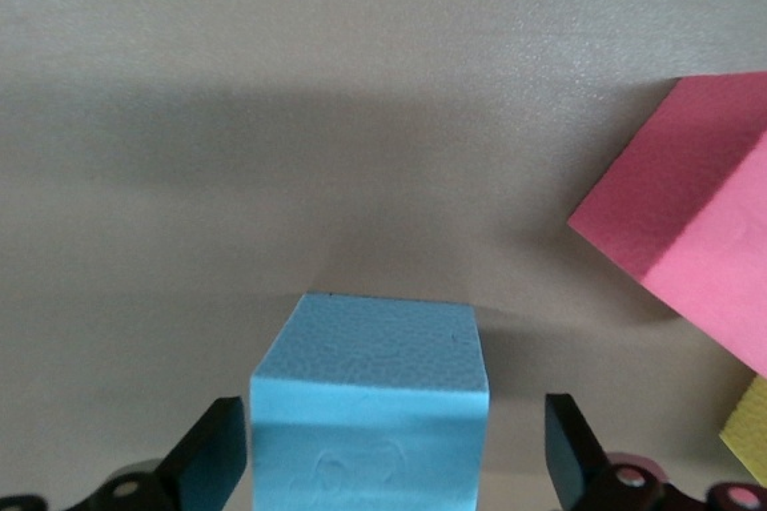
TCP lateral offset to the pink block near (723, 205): Right by 7.7 cm.
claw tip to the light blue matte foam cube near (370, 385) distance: 4.0 cm.
